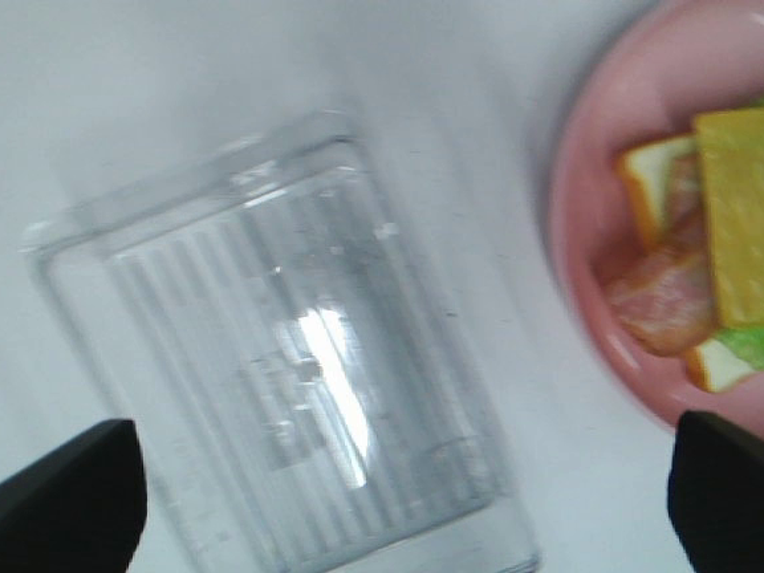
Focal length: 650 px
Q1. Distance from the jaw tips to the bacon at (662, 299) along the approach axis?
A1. 6.0 inches

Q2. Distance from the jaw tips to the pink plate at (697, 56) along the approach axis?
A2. 8.0 inches

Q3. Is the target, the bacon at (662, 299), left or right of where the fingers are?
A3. right

